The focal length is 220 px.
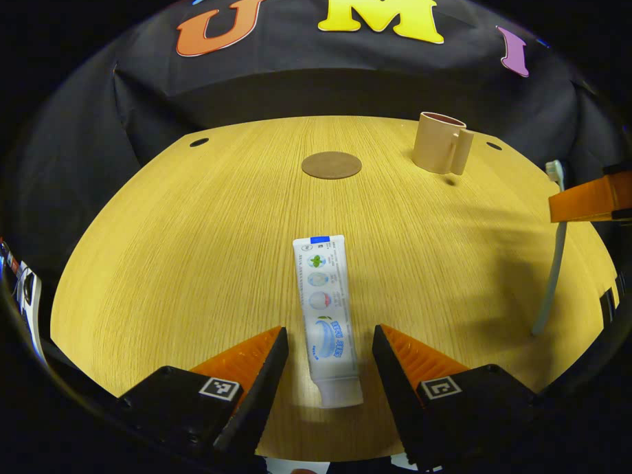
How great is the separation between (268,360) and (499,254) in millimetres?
238

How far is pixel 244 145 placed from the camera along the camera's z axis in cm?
38.1

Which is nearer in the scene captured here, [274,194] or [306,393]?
[306,393]

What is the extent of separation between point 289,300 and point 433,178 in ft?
0.873

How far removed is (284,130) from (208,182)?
0.805ft

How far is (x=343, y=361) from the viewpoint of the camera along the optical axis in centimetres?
11.5

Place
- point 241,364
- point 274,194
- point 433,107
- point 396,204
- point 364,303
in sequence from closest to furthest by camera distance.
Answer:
point 241,364, point 364,303, point 396,204, point 274,194, point 433,107

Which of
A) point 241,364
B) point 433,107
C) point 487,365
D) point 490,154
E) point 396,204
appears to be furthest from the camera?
point 433,107

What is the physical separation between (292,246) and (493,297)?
0.194 metres

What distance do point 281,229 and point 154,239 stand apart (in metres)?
0.162

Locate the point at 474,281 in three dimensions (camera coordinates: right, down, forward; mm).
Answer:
(141, 45, 154)

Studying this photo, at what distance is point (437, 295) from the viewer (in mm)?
150

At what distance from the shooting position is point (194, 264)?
18.4cm

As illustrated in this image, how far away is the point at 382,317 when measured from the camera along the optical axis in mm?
143

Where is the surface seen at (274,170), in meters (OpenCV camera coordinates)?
(-0.061, -0.109, 0.295)

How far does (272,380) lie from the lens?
9.2 cm

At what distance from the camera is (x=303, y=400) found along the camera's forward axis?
10.4 centimetres

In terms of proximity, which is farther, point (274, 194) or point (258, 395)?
point (274, 194)

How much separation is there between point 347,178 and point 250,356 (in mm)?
245

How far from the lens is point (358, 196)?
9.57 inches

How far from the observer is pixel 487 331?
0.393 feet

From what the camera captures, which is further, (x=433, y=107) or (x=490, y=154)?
(x=433, y=107)

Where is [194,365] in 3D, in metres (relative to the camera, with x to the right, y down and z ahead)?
(-0.095, 0.108, 0.118)
